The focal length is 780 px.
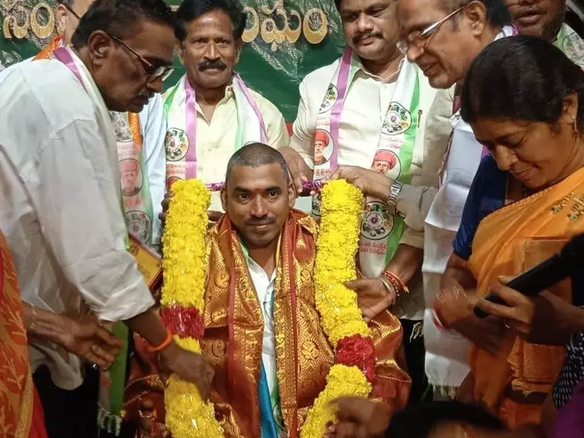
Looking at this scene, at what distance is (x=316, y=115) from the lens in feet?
11.5

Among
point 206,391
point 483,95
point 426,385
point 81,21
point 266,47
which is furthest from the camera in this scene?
point 266,47

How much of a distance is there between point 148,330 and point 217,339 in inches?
32.3

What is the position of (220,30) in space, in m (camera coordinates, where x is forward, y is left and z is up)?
(3.56, 0.33, 0.86)

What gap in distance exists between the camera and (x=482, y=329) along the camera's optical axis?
1.90 metres

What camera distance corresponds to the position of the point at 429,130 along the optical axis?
307cm

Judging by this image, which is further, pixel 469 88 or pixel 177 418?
pixel 177 418

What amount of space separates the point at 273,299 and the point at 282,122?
3.55 feet

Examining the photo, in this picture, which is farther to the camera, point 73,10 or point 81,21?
point 73,10

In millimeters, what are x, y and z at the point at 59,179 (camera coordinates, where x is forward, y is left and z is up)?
(2020, 602, 102)

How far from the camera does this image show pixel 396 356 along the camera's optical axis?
3.17 meters

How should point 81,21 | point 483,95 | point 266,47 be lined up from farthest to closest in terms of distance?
point 266,47
point 81,21
point 483,95

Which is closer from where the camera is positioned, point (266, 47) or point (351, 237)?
point (351, 237)

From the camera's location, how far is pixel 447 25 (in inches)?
92.8

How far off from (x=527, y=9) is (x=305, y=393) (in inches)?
70.3

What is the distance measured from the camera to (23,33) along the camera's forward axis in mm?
4409

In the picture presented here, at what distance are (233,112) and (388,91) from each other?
767 millimetres

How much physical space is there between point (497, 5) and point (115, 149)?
1.24 m

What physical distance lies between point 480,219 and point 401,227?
115cm

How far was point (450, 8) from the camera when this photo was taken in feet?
7.72

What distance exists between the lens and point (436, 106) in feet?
9.92

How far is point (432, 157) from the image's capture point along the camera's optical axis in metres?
3.07

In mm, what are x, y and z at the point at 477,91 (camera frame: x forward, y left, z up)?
(1770, -422, 290)
